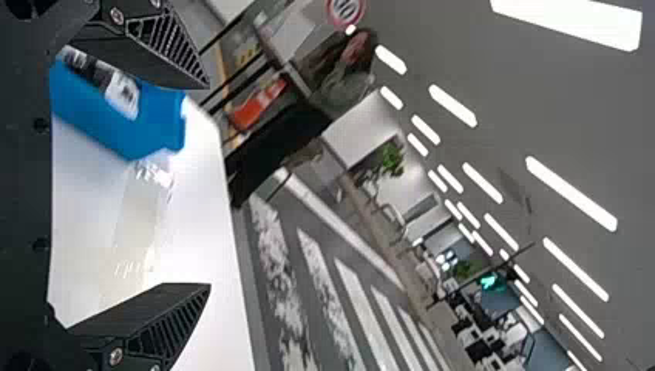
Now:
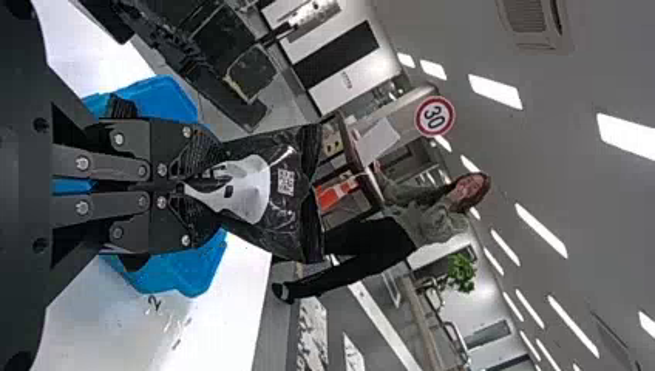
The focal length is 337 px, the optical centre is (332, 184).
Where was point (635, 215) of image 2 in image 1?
[524, 77]
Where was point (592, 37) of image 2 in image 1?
out of view
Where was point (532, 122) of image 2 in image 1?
[438, 1]
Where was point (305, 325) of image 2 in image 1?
[260, 227]
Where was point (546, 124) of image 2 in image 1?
[450, 1]
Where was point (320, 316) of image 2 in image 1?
[272, 217]
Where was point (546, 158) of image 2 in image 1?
[452, 36]
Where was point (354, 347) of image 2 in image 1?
[308, 237]
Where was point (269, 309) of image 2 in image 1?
hidden
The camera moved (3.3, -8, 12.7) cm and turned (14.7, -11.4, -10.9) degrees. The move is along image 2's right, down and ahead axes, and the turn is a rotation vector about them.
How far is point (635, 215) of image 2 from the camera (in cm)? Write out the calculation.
Match in image 1: (524, 77)
Lens distortion: small
With the camera's turn undone = (524, 77) rotated by (-14.7, 11.4, 10.9) degrees = (627, 206)
Parallax in y = 206 - 215 = -9 px, too small to triangulate
Depth by eye ≈ 280.3 cm
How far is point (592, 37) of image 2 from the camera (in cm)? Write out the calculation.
Match in image 1: out of view, so can't triangulate
Depth by eye ≈ 230.8 cm
